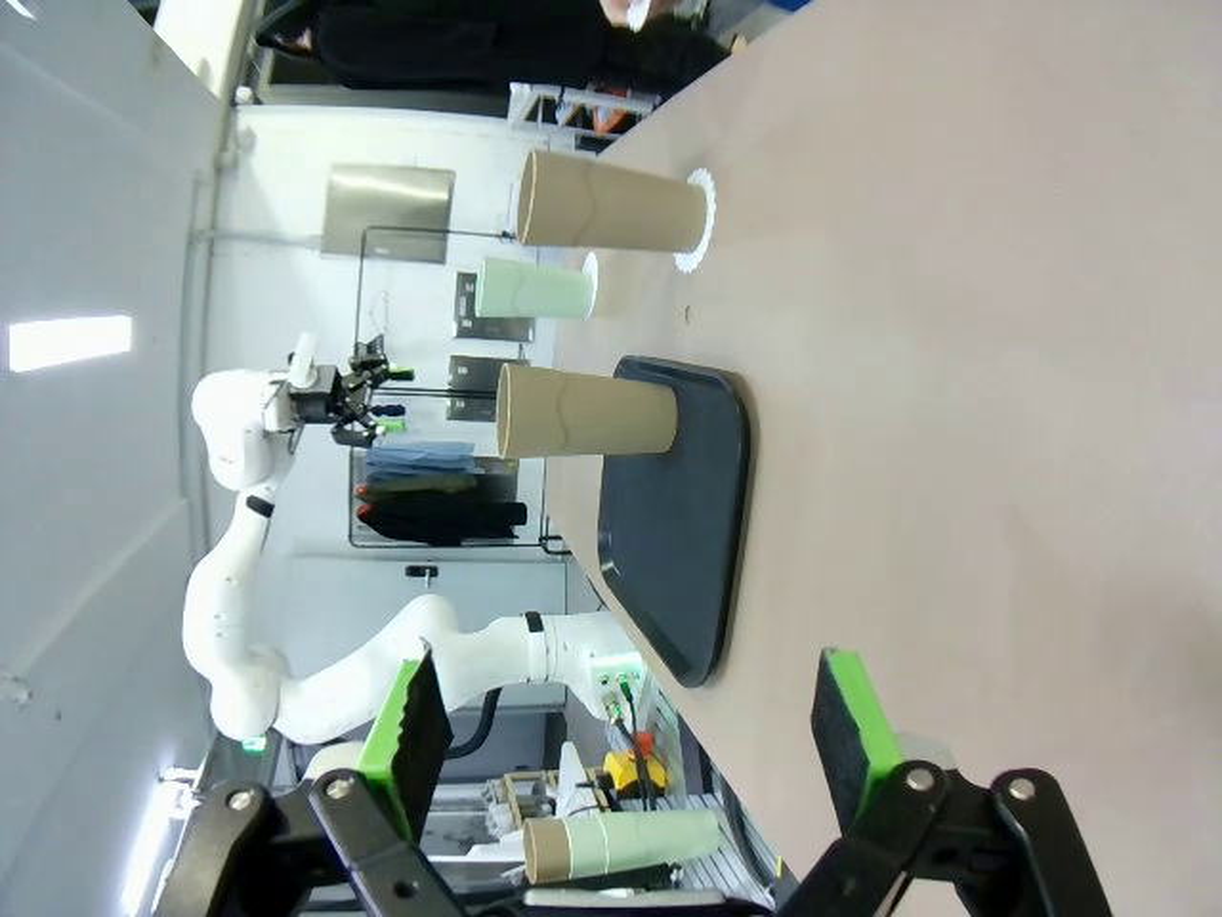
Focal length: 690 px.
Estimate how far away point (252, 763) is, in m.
4.183
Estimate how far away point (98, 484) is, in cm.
244.1
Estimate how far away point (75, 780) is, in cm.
205.0
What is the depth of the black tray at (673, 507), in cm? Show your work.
True size: about 26.3 cm
Edges: (655, 650), (688, 365)
Size in the image = sqrt((688 - 655)^2 + (650 - 365)^2) = 287 px
Depth = focal length * true size / size in the image = 690 * 26.3 / 287 = 63.2 cm
